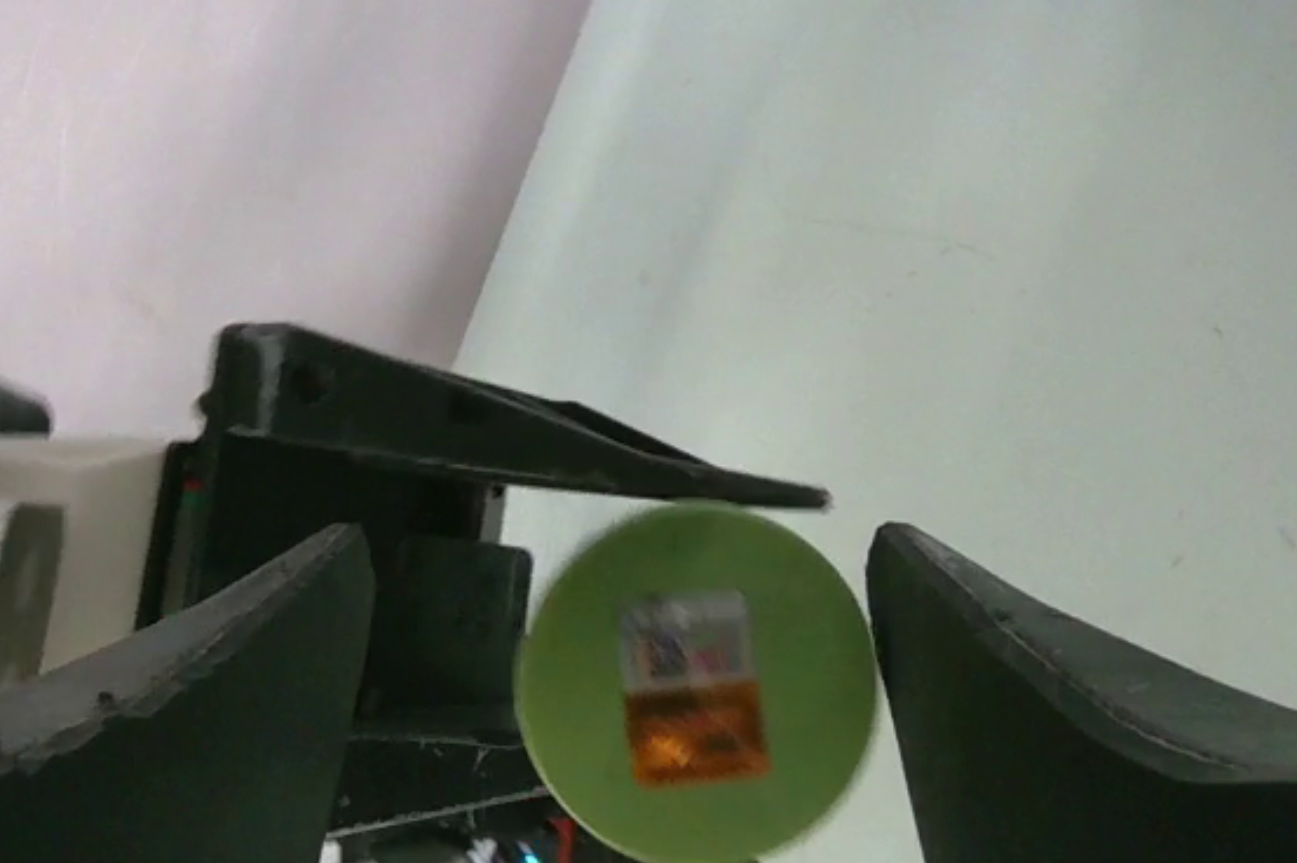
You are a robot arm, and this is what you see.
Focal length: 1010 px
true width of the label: 18mm
